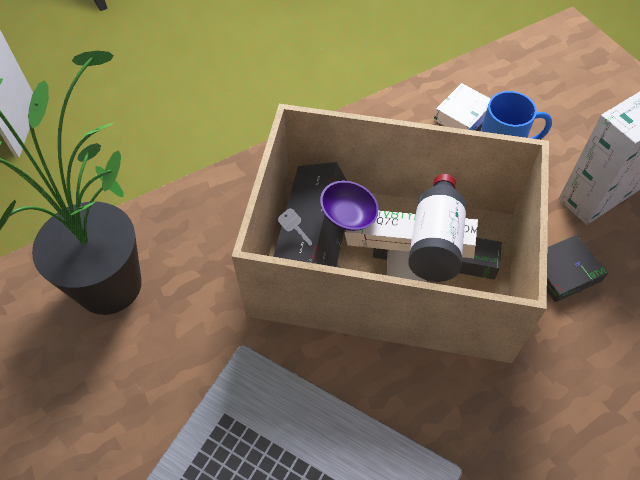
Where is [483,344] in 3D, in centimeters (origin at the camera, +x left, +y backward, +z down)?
(-21.8, -87.9, 14.0)

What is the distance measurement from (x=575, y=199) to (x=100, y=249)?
2.326 ft

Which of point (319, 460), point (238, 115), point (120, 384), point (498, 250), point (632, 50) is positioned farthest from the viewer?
point (632, 50)

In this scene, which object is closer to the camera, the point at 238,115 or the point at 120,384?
the point at 120,384

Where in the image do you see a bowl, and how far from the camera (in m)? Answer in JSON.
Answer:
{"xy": [349, 205], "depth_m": 0.927}

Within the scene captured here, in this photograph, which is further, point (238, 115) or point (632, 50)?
point (632, 50)

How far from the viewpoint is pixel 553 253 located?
975 mm

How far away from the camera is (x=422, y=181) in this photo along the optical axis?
101.6cm

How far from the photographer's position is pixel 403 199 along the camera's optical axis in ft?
3.469

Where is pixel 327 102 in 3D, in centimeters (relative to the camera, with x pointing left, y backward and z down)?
(-2.8, -242.2, -50.6)

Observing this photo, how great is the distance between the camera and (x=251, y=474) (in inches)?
32.43

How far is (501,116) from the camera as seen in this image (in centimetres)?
109.0

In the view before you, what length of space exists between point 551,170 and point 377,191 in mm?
295

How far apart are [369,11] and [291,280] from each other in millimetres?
2116

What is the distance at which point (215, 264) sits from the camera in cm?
100.0

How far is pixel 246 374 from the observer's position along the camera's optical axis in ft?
2.932

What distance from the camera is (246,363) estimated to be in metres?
0.902

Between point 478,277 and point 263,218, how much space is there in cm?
33.2

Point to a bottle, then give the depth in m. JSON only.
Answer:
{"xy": [438, 232], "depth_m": 0.799}
